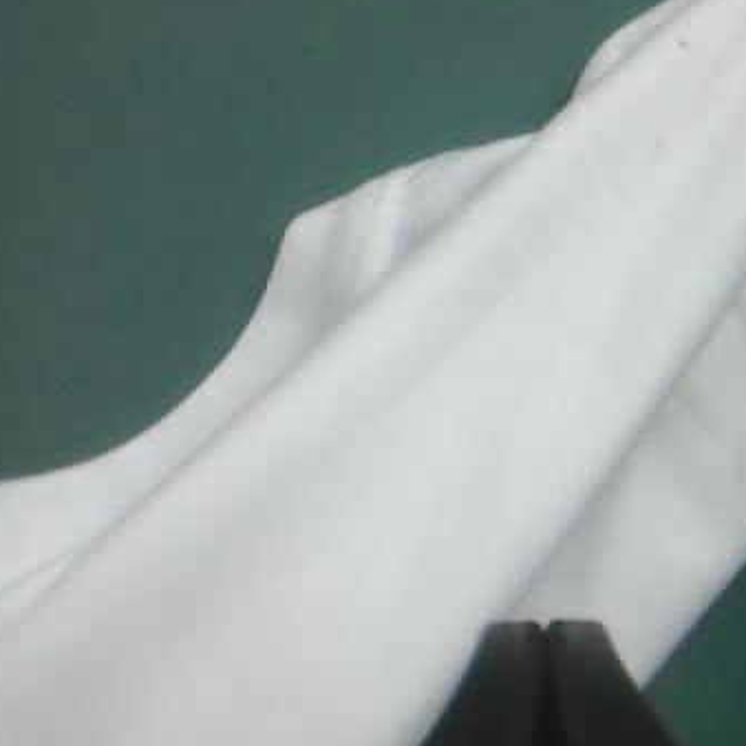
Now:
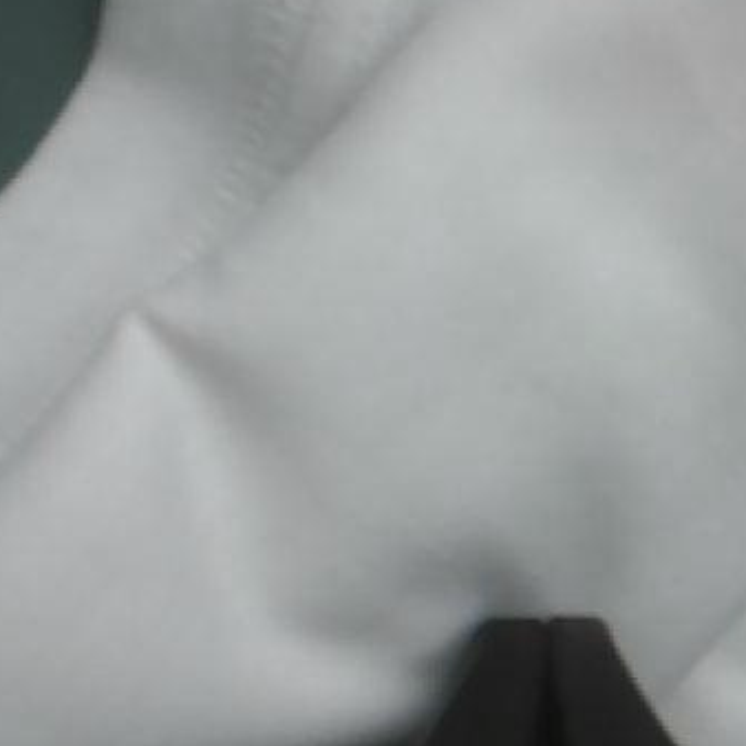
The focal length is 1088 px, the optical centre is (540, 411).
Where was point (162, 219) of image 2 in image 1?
[262, 378]
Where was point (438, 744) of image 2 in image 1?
on the gripper
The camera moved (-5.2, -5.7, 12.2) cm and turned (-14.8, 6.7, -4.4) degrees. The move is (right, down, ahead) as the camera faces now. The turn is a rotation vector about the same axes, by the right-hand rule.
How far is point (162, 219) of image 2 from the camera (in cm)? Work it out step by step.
In image 1: (262, 378)
Lens distortion: small
Without the rotation = (262, 378) rotated by (14.8, -6.7, 4.4) degrees = (120, 52)
Shift in y = 52 - 219 = -167 px
Pixels from centre = 52 - 411 = -359 px
Depth = (focal length × move down - pixels from centre × move ahead) / shift = (1088 × (-5.7) - (-359) × 12.2) / (-167) = (-6201.6 - (-4379.8)) / (-167) = -1821.8 / (-167) = 10.9 cm
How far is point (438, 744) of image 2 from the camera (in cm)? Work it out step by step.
In image 1: it moves with the camera, so can't triangulate
Estimated depth ≈ 8.9 cm
